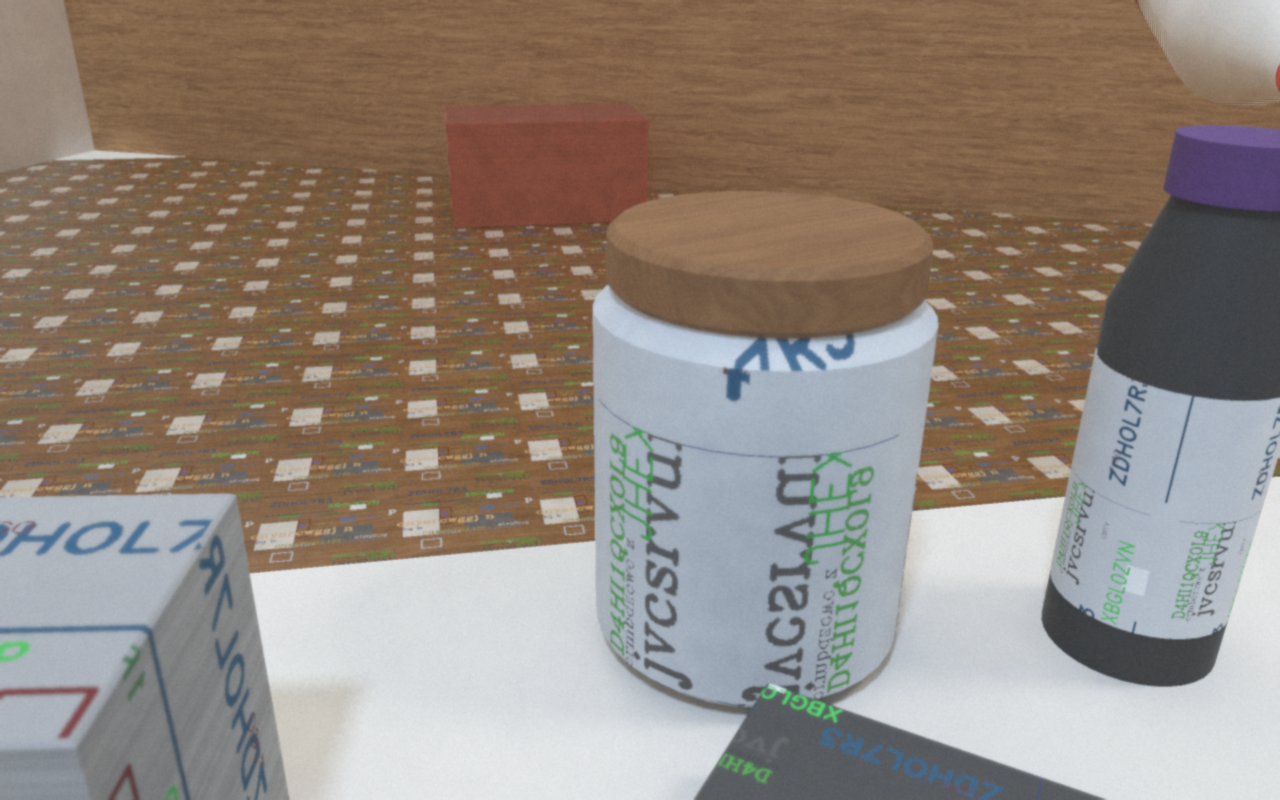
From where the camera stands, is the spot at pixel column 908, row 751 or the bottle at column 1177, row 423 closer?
the spot at pixel column 908, row 751
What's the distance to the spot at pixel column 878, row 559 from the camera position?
~23.5 cm
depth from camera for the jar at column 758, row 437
~21.1 cm
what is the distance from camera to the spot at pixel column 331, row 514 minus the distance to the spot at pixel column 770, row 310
~137.6 cm
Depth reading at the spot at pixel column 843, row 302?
~20.4 cm
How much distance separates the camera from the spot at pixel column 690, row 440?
~21.6 cm
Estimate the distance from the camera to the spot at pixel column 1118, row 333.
~23.7 cm
